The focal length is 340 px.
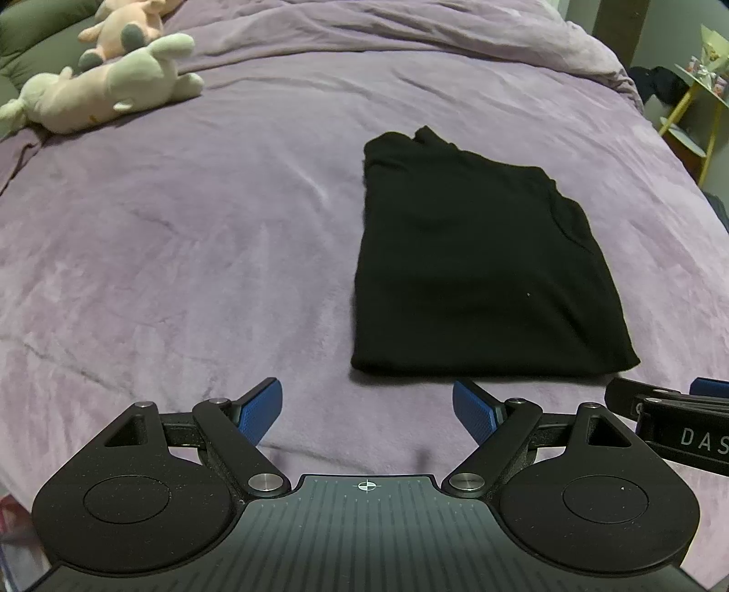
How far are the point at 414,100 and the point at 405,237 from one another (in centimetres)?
35.3

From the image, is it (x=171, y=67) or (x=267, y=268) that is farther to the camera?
(x=171, y=67)

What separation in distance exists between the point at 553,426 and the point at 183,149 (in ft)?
1.68

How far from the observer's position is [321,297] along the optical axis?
0.26 m

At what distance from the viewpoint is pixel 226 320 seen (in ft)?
0.81

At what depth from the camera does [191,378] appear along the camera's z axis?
221mm

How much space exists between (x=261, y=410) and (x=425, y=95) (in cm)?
54.7

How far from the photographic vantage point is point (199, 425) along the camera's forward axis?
8.1cm

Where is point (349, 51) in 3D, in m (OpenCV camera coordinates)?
(-0.042, -0.588, 0.637)

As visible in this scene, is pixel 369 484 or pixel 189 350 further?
pixel 189 350

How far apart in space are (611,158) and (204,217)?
0.59 m

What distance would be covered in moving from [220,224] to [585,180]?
44.6 centimetres

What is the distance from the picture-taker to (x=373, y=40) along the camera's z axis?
0.64 meters

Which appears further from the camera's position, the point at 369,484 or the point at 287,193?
the point at 287,193

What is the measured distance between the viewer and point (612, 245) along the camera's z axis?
0.981 feet

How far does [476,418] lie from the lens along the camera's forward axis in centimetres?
11.4

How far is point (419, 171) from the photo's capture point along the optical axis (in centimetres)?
31.1

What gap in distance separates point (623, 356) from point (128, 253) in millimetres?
455

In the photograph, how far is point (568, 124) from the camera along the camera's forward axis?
0.47 meters

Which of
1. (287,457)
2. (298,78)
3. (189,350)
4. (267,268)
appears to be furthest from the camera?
(298,78)

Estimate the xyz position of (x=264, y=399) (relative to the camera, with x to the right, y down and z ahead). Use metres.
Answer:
(-0.038, 0.035, 0.118)

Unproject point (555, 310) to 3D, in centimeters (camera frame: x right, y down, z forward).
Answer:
(13.4, 0.5, 21.8)

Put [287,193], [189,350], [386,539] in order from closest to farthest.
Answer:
[386,539]
[189,350]
[287,193]
